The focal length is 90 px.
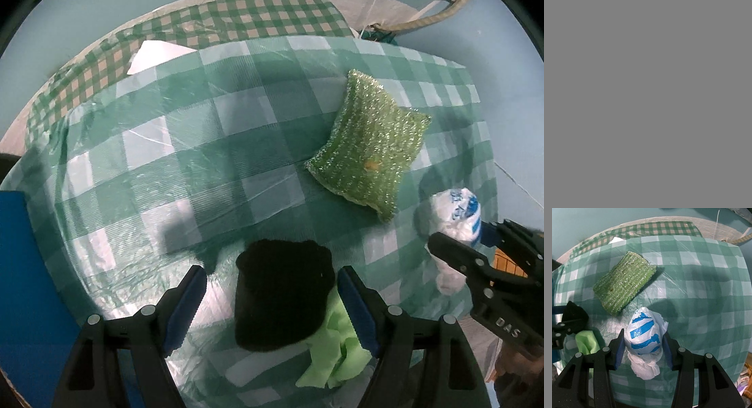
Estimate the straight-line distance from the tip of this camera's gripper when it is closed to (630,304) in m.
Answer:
0.054

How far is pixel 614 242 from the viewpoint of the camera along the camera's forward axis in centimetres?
52.8

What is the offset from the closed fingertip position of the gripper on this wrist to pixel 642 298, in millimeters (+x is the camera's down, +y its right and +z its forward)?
(-52, -6, 23)

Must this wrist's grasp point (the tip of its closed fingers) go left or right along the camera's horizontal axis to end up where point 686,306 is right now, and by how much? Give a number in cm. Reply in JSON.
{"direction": "right", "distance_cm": 6.4}

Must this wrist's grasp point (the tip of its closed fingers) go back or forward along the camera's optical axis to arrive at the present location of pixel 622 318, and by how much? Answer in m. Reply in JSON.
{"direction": "forward", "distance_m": 0.024}

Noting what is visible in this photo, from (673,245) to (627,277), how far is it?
0.110 meters

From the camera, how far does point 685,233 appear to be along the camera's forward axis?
0.482m

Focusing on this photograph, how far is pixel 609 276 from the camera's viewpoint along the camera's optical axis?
15.0 centimetres

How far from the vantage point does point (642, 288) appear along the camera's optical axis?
0.153 m

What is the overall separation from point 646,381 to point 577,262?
0.328 metres

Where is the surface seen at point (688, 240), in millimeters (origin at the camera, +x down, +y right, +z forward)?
(-139, 80, 148)

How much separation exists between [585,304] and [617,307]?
0.087 metres

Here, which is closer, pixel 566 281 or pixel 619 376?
pixel 619 376

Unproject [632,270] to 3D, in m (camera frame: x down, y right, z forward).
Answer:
(-0.061, -0.032, 0.145)

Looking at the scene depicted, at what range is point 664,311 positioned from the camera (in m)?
0.146

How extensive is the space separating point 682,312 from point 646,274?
0.079 m

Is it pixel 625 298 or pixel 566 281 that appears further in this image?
pixel 566 281

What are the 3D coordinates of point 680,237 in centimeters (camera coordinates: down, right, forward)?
(-14.3, 6.2, 15.0)

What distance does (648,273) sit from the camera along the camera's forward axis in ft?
0.438

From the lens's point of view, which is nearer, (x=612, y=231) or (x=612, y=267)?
(x=612, y=267)

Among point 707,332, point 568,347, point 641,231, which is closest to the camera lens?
point 707,332

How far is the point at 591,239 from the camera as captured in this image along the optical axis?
0.534 metres

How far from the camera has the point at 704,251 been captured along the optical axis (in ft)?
0.470

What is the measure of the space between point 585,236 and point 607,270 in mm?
802

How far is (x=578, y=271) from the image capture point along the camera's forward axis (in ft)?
0.570

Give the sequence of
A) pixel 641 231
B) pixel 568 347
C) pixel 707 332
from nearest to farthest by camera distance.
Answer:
1. pixel 707 332
2. pixel 568 347
3. pixel 641 231

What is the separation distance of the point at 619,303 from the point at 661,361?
11.8 cm
